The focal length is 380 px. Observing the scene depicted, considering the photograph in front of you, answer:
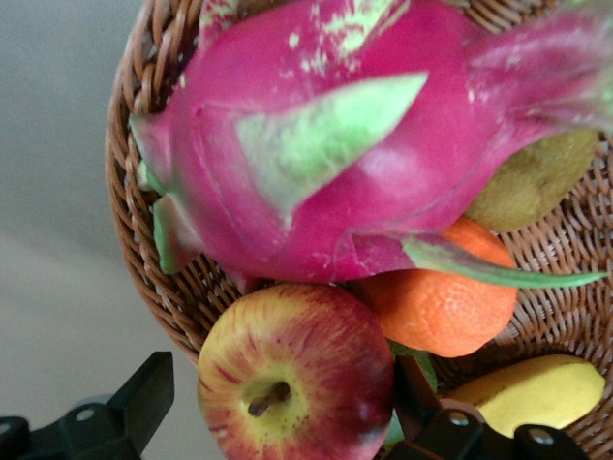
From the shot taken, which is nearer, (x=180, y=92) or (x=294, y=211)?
(x=294, y=211)

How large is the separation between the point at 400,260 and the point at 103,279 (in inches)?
7.56

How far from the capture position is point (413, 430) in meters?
0.119

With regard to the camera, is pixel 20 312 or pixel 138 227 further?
pixel 20 312

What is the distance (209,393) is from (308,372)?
36 millimetres

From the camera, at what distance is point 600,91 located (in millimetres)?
88

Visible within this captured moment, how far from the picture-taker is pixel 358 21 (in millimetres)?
92

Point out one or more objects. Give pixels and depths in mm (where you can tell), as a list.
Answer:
- magenta dragon fruit [352,164]
- red apple [295,384]: 118 mm
- orange tangerine [441,298]: 150 mm

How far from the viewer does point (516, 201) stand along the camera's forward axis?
0.158 metres

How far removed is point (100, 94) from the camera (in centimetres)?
19.5

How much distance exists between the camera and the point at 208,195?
4.18 inches

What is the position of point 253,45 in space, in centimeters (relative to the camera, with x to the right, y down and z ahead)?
(-1.4, -4.9, 10.1)

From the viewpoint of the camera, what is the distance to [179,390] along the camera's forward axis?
0.256m

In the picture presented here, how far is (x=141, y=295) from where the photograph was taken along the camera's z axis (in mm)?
164

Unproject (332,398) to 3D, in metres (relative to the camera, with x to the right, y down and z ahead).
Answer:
(0.008, 0.052, 0.114)

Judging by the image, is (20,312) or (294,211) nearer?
(294,211)

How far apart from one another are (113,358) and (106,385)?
24 mm
